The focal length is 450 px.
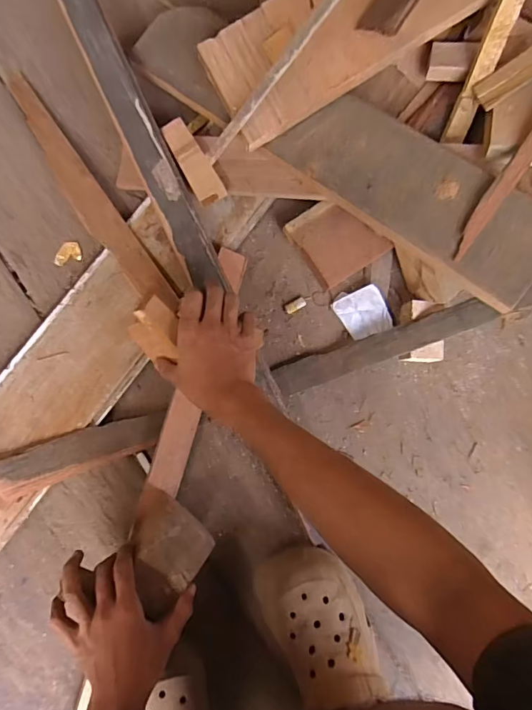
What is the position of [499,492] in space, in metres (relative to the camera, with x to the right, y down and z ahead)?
(0.313, 0.187, 0.624)

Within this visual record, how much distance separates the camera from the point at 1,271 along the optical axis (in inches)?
21.99

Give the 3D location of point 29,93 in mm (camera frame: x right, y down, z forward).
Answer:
(-311, -341, 591)

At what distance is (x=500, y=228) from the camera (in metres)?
0.492

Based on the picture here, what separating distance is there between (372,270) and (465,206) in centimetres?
15.1

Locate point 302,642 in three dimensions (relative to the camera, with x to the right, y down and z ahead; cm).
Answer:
(3.9, 31.7, 48.6)

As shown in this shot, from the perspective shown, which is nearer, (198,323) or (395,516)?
(395,516)

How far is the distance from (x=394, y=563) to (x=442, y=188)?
383 millimetres

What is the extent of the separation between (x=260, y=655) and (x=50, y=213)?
62.5 centimetres

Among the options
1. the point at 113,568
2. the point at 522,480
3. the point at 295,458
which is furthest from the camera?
the point at 522,480

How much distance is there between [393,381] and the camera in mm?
618

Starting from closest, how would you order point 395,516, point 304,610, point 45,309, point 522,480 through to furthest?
point 395,516, point 304,610, point 45,309, point 522,480

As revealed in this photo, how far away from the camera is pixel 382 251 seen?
0.614 meters

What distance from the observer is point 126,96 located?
53.7 cm

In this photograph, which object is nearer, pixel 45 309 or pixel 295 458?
pixel 295 458

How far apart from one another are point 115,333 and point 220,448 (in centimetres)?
19.6

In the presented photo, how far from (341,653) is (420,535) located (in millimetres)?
248

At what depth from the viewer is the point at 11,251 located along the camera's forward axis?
56.4 centimetres

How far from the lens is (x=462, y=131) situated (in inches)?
21.82

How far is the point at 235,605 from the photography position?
1.810 feet

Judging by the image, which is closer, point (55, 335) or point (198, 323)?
point (198, 323)

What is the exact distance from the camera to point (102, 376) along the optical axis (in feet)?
1.782

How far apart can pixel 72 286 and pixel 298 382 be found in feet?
1.028
